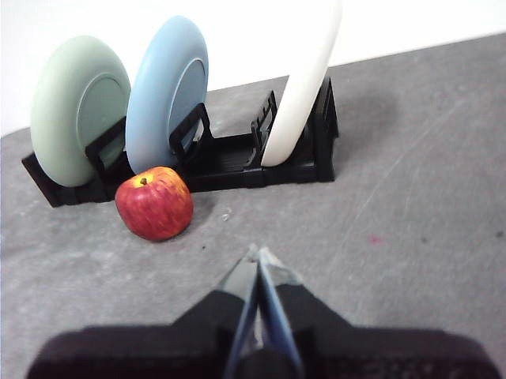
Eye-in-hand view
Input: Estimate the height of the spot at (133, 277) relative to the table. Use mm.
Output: 0
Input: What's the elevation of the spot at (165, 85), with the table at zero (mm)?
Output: 135
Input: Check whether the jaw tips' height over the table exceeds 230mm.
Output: no
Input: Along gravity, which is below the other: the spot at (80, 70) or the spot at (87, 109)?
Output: spot at (87, 109)
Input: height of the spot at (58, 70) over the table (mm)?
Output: 172
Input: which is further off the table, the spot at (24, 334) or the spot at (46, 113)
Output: spot at (46, 113)
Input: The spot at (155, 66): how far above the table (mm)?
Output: 156
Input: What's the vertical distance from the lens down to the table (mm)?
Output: 217
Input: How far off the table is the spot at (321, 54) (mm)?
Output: 136
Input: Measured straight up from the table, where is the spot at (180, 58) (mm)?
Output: 151
